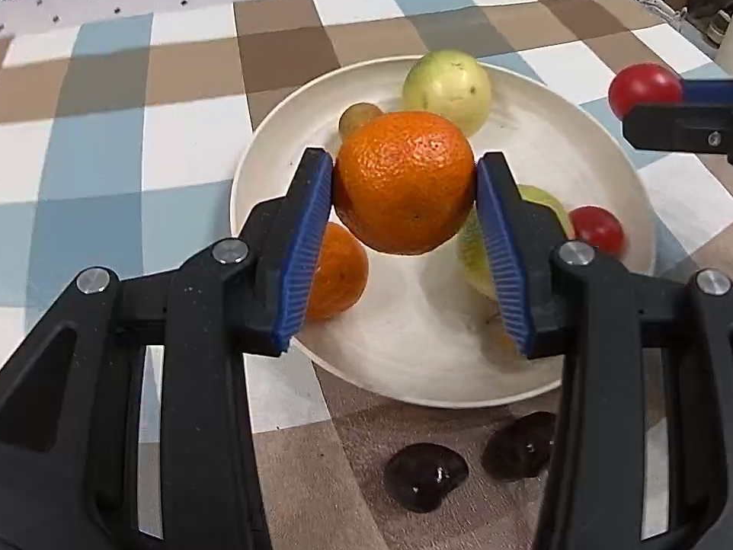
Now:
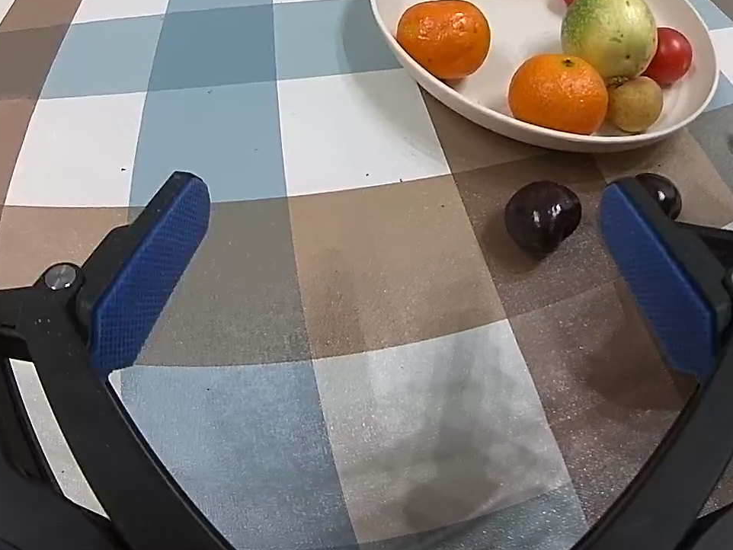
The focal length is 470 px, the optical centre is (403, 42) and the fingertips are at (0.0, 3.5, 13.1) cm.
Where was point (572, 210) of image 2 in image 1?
[457, 472]
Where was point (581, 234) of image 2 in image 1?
[471, 483]
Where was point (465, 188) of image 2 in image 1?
[346, 434]
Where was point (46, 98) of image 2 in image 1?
out of view
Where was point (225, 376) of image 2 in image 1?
out of view
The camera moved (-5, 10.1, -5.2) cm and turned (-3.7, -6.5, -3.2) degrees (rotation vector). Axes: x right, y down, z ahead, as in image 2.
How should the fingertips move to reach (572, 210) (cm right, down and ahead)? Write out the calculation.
Match in image 1: (457, 472)
Lens distortion: too large to triangulate
Estimated depth ≈ 19.6 cm
Right of the camera ≈ 7.8 cm
Down from the camera ≈ 7.8 cm
Offset = (right, down, depth) - fingertips = (7.8, 7.8, 19.6) - (0.0, 3.5, 13.1) = (7.8, 4.3, 6.5) cm
Is that point where the fingertips would close? no
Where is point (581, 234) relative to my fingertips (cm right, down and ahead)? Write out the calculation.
Match in image 1: (471, 483)
Lens distortion: too large to triangulate
Estimated depth ≈ 21.1 cm
Right of the camera ≈ 9.0 cm
Down from the camera ≈ 9.7 cm
Offset = (right, down, depth) - fingertips = (9.0, 9.7, 21.1) - (0.0, 3.5, 13.1) = (9.0, 6.2, 8.0) cm
Is that point where the fingertips would close? no
